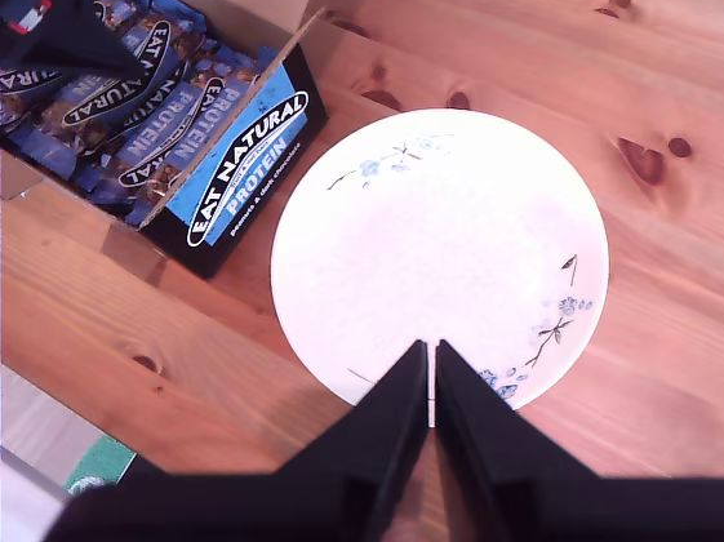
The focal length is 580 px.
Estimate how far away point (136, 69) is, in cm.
32.8
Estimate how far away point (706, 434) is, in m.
0.322
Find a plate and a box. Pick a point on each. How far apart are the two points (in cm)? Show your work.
Plate: pixel (439, 245), depth ~ 36.7 cm
Box: pixel (245, 161), depth ~ 34.7 cm
Gap across the image ~ 12.6 cm
Depth gap = 36.7 - 34.7 = 2.0 cm
Total distance = sqrt(gap across the image**2 + depth gap**2) = sqrt(12.6**2 + 2.0**2) = 12.8 cm
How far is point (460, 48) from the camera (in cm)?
43.4
